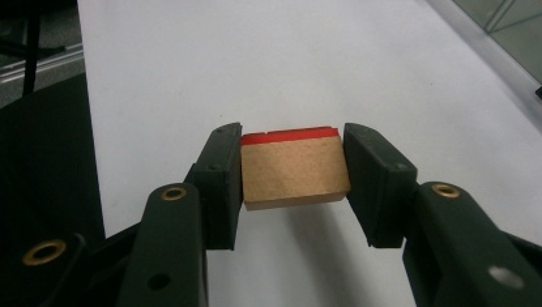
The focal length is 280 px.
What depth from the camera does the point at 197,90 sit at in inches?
6.36

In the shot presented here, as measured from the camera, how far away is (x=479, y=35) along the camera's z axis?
0.164 m

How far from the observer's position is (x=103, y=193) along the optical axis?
140mm

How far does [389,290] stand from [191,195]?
0.301 feet

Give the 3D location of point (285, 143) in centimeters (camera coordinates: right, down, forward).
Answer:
(0.5, -0.4, 9.9)

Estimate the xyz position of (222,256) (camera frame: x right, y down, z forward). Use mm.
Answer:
(-21, 45, 124)

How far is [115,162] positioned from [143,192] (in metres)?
0.024

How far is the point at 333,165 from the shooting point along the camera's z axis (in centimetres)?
9.6

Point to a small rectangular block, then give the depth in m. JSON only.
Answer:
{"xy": [293, 169], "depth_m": 0.095}

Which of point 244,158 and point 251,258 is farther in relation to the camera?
point 251,258

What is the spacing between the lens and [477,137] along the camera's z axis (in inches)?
5.41

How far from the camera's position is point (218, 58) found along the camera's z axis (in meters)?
0.171

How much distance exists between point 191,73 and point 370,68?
0.103m

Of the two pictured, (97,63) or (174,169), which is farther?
(97,63)

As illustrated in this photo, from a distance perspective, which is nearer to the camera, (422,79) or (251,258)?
(251,258)

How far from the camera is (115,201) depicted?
0.138m

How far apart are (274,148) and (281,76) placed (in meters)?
0.076

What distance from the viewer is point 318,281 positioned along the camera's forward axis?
11.7cm
